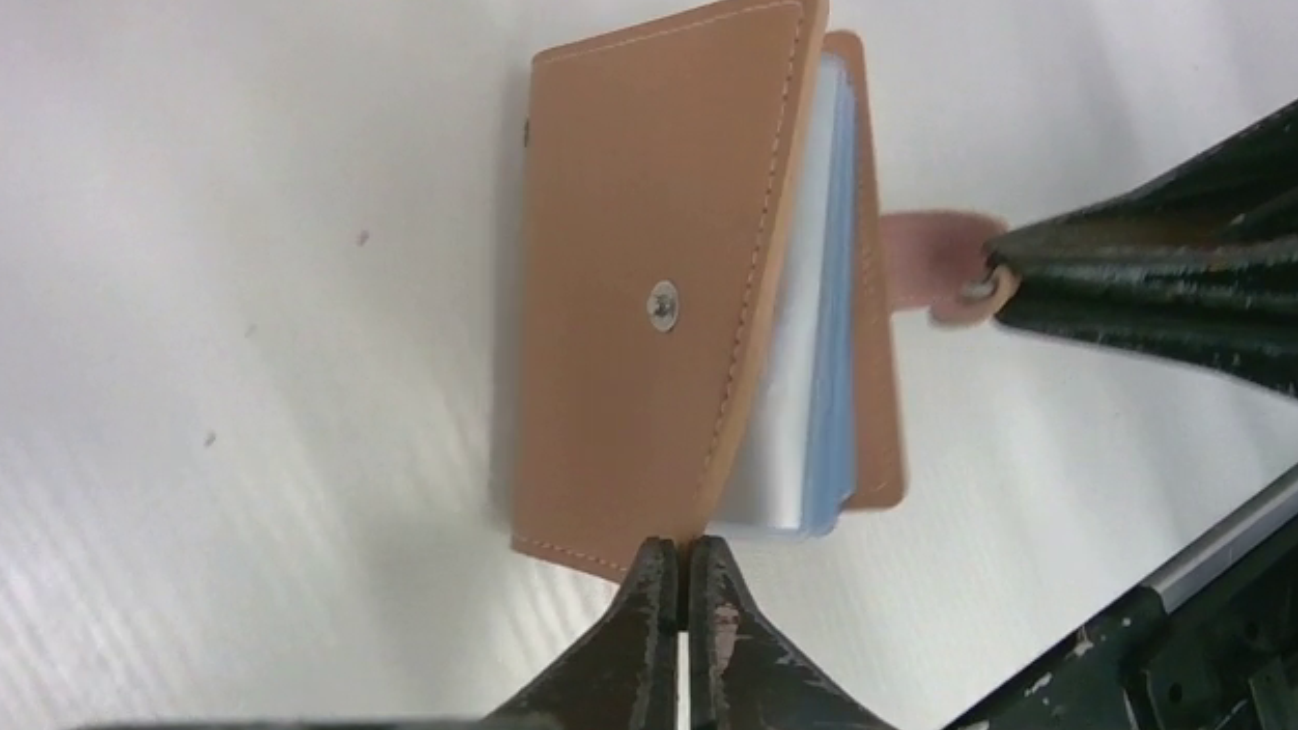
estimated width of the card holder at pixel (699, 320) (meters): 0.073
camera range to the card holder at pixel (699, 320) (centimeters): 14.7
